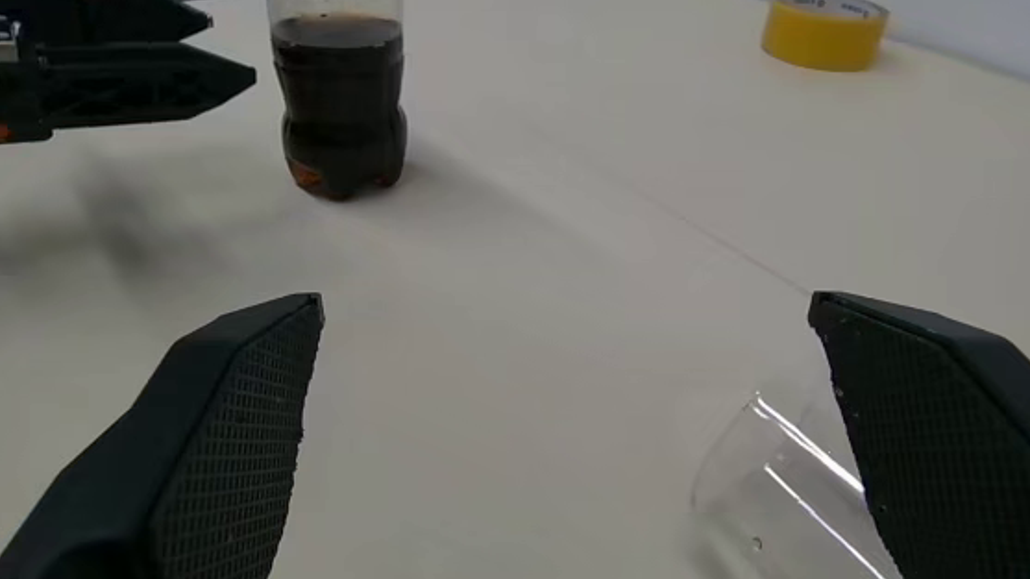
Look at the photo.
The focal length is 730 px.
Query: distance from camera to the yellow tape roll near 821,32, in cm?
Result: ~54.5 cm
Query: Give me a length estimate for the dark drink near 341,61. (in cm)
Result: ~8.1 cm
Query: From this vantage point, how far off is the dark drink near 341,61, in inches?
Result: ~12.1 in
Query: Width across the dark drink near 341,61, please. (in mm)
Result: ~50 mm
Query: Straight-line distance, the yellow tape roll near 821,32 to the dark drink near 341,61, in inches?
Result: ~15.7 in
